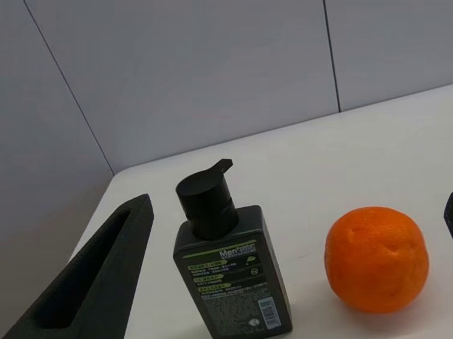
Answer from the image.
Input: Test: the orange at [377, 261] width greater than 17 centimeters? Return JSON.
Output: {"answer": false}
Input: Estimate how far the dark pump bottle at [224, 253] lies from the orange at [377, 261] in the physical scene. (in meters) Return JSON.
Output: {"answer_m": 0.10}
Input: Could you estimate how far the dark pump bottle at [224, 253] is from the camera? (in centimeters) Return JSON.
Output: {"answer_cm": 26}
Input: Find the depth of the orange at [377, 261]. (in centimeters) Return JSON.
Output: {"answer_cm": 26}
